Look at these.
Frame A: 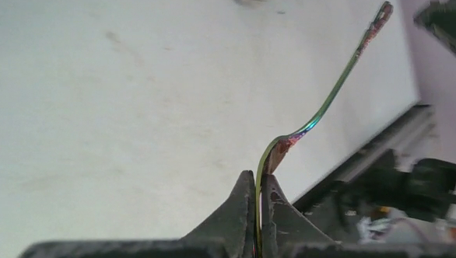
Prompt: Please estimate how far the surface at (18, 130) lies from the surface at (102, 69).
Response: 8.5 centimeters.

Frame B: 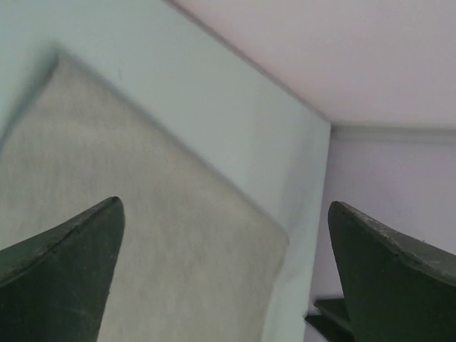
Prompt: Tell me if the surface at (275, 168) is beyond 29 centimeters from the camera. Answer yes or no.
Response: Yes.

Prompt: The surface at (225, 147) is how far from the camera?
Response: 45.0 centimeters.

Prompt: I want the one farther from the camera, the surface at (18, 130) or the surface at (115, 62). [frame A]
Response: The surface at (115, 62).

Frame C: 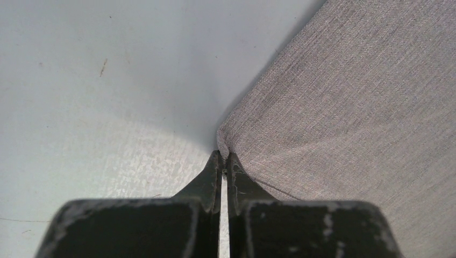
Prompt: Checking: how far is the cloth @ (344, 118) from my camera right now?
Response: 16.7 centimeters.

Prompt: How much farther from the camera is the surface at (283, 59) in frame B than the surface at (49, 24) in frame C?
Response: 38.5 centimeters.

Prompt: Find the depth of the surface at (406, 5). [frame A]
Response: 68.1 centimeters.

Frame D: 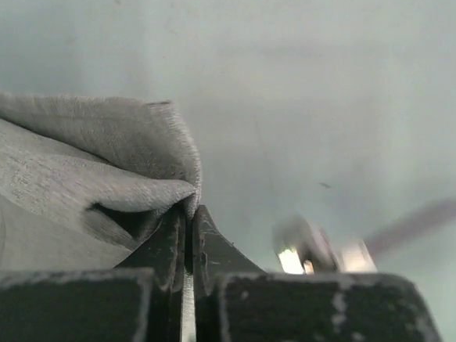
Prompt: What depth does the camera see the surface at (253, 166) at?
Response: 35.7 centimeters.

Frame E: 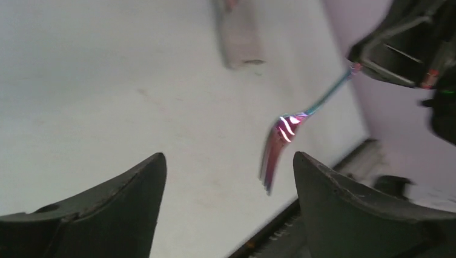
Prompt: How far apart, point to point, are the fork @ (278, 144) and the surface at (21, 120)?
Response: 25.7 centimeters.

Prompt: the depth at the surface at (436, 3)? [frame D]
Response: 41.7 centimeters.

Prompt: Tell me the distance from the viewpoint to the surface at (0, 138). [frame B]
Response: 22.8 centimeters.

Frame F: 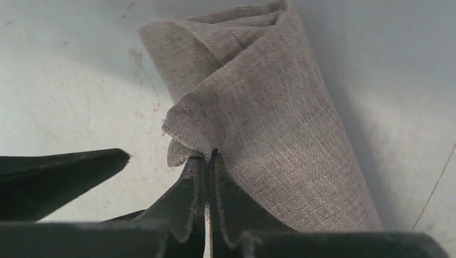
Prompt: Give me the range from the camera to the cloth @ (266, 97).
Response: 13.9 centimeters.

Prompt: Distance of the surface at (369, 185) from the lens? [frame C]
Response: 21.7 centimeters.

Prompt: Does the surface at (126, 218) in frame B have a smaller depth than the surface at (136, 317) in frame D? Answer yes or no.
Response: No.

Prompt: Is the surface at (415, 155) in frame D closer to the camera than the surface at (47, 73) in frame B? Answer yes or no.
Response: No.

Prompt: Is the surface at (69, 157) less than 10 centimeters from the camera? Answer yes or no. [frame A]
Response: No.

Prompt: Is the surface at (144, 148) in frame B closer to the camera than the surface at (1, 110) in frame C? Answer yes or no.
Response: No.

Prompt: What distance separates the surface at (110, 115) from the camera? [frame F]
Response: 23.5 centimeters.

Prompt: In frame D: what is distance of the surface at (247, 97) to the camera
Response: 35.0 centimeters.

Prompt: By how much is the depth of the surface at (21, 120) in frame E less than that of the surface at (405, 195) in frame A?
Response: 22.8 centimeters.

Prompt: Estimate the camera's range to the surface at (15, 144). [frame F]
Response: 32.1 centimeters.

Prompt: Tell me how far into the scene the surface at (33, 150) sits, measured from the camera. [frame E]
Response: 26.7 centimeters.

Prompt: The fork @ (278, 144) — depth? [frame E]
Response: 21.5 centimeters.

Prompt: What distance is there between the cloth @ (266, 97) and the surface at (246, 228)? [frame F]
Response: 7.5 centimeters.

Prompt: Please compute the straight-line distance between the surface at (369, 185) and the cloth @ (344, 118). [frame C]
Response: 9.3 centimeters.

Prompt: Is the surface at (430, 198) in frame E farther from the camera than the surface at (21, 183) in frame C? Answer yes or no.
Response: Yes.

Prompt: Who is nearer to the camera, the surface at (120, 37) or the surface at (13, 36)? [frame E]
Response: The surface at (13, 36).

